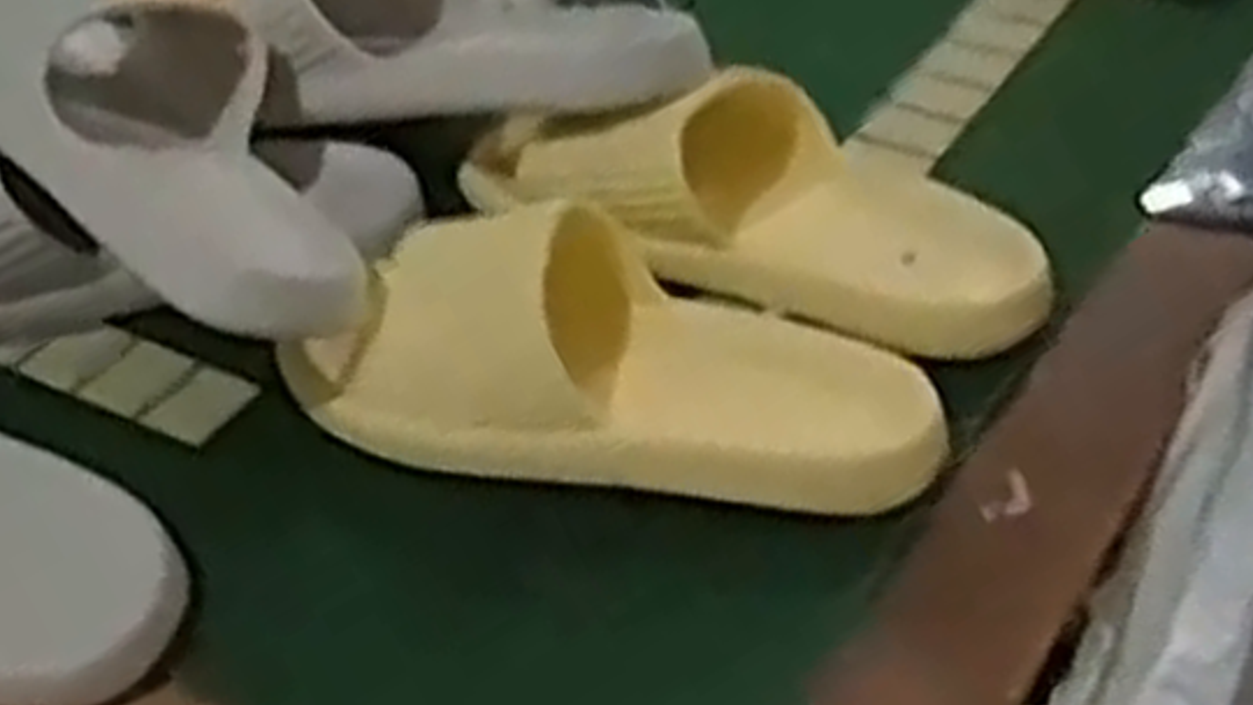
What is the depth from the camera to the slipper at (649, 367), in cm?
65.1
